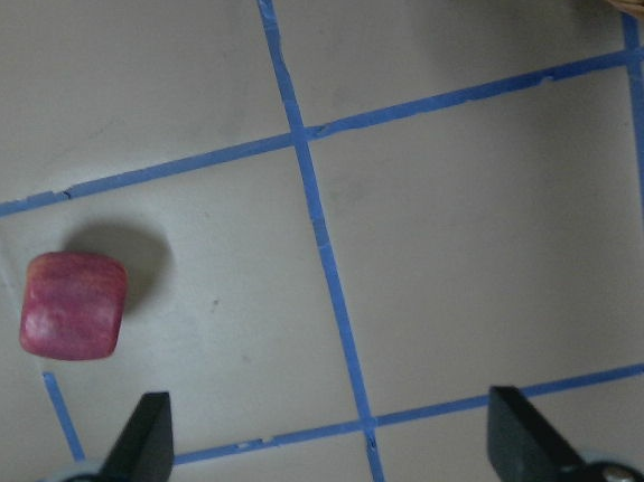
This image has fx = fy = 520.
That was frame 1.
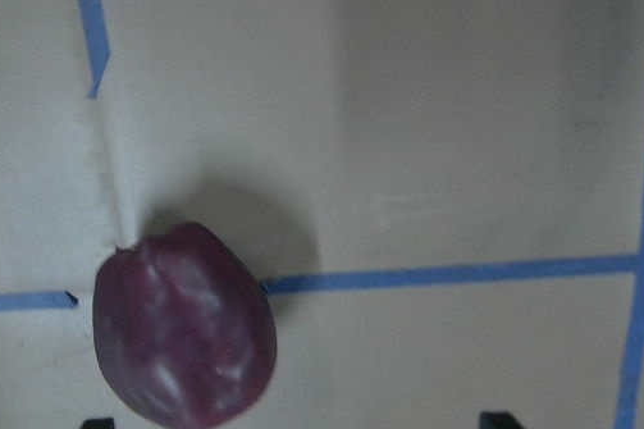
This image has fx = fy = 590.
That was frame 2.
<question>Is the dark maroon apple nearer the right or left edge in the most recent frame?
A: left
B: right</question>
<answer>A: left</answer>
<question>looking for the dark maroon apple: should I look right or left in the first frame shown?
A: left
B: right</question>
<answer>A: left</answer>
